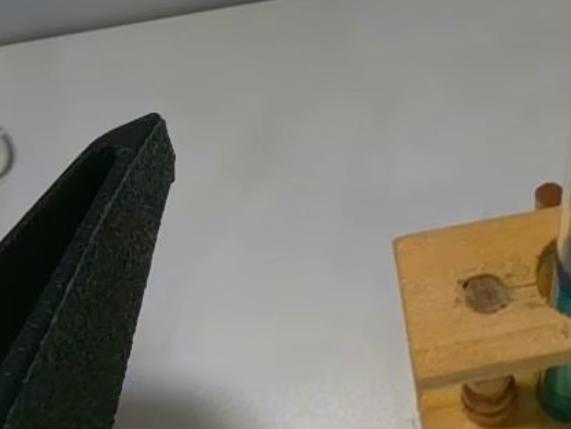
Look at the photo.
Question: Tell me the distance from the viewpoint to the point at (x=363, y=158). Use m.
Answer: Approximately 0.331 m.

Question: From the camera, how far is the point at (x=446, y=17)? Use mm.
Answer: The camera is 362 mm from the point at (x=446, y=17).

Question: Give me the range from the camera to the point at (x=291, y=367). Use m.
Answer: About 0.292 m from the camera.

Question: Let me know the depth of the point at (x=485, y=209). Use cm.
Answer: Estimated at 30.6 cm.

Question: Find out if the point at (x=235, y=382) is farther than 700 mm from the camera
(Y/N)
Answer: N.

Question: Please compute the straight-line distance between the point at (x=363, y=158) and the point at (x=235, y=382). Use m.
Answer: Approximately 0.094 m.

